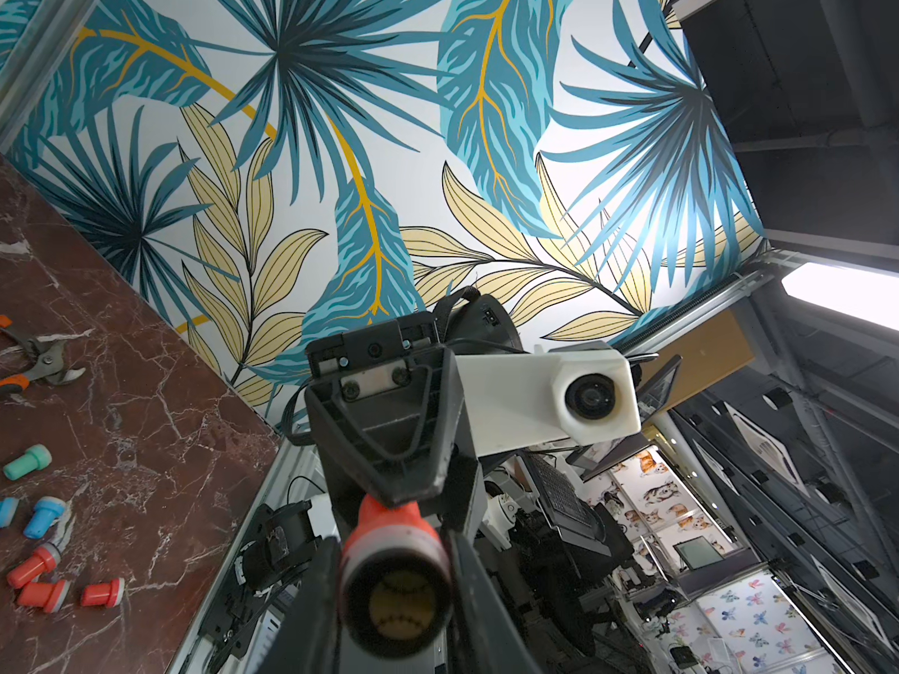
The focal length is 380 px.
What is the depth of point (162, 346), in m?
0.69
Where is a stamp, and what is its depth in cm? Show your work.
Position in the image: (395, 560)
Edges: (341, 570), (451, 588)
Apparent size = √((451 − 341)² + (588 − 570)²) = 111 px
Physical size ≈ 2.3 cm
Depth = focal length × physical size / apparent size = 380 × 2.3 / 111 = 7.9 cm
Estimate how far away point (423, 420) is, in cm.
11.7
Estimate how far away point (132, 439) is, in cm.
54.7
